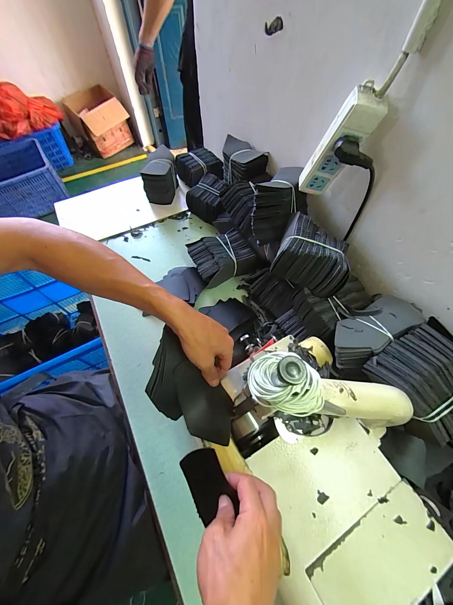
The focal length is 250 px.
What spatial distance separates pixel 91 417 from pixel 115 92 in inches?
108.42

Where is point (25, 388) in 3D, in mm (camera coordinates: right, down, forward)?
(-325, 139, 398)

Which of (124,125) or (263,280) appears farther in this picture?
(124,125)

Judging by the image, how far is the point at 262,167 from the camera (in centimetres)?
65.4

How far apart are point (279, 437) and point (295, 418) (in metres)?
0.037

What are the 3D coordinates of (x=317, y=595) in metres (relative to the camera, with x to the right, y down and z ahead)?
(0.105, 0.339, 0.285)

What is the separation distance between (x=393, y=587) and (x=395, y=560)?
2.5 cm

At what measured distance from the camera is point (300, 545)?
1.004ft

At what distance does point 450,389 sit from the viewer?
348 mm

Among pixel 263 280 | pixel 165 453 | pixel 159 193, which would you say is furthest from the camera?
pixel 159 193

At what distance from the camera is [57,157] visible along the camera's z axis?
216.6cm

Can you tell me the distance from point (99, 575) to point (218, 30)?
45.38 inches

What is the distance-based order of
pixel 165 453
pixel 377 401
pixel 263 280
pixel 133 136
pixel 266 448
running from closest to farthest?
pixel 377 401, pixel 266 448, pixel 165 453, pixel 263 280, pixel 133 136

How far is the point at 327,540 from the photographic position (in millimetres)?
308

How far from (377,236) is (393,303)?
0.125m

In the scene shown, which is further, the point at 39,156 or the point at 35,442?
the point at 39,156

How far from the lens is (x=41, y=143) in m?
2.008

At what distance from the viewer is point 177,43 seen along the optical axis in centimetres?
164.3

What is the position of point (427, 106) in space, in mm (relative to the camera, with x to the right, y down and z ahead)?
(261, -255, 321)

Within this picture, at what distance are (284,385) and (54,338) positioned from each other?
4.938 feet

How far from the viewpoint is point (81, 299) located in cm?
146.0

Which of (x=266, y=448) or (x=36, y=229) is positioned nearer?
(x=36, y=229)

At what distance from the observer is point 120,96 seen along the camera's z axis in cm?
210.8
